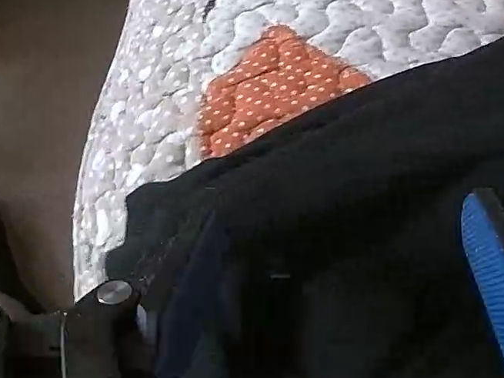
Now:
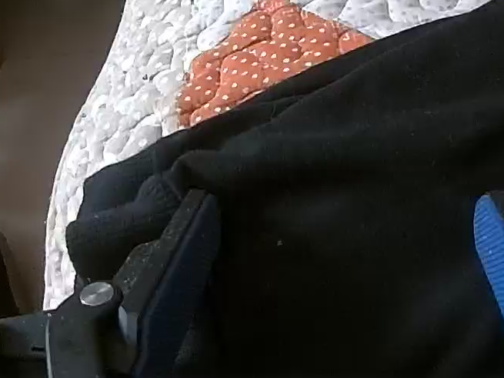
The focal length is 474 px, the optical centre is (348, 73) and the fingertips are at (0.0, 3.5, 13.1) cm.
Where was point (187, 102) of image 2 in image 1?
[208, 124]
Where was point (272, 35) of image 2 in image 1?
[281, 65]
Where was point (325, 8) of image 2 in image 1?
[327, 44]
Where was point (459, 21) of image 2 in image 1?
[450, 64]
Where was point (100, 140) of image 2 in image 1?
[126, 149]
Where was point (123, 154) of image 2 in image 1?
[151, 168]
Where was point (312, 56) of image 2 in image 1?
[316, 91]
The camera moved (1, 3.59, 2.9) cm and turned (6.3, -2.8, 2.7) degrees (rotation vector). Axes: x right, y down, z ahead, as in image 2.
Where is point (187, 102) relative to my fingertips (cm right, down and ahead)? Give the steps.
In image 1: (208, 124)
Lens distortion: small
With the camera's turn undone = (208, 124) rotated by (-6.3, 2.8, -2.7) degrees = (234, 183)
Disparity in y = 183 - 102 = 81 px
Pixels from centre = 183 - 73 = 110 px
Depth = (focal length * move down - pixels from centre * move ahead) / disparity = (474 * 3.59 - 110 * 2.9) / 81 = (1701.66 - 319) / 81 = 1382.66 / 81 = 17.1 cm
Right of the camera: about -6.0 cm
Down from the camera: about 1.1 cm
From the fingertips = (right, down, depth) - fingertips = (-6.0, 1.1, 17.1) - (0.0, 3.5, 13.1) = (-6.0, -2.4, 4.0) cm
Is that point where the fingertips would close? no
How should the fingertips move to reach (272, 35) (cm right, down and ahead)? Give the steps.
In image 1: (281, 65)
Lens distortion: small
With the camera's turn undone = (281, 65) rotated by (-6.3, 2.8, -2.7) degrees = (305, 120)
Disparity in y = 120 - 35 = 85 px
Pixels from centre = 120 - 73 = 47 px
Depth = (focal length * move down - pixels from centre * move ahead) / disparity = (474 * 3.59 - 47 * 2.9) / 85 = (1701.66 - 136.3) / 85 = 1565.36 / 85 = 18.4 cm
Right of the camera = (x - centre x) * depth / focal length = (272 - 348) * 18.4 / 474 = -3.0 cm
Down from the camera = (y - centre y) * depth / focal length = (35 - 73) * 18.4 / 474 = -1.5 cm
From the fingertips = (right, down, depth) - fingertips = (-3.0, -1.5, 18.4) - (0.0, 3.5, 13.1) = (-3.0, -5.0, 5.3) cm
Is that point where the fingertips would close? no
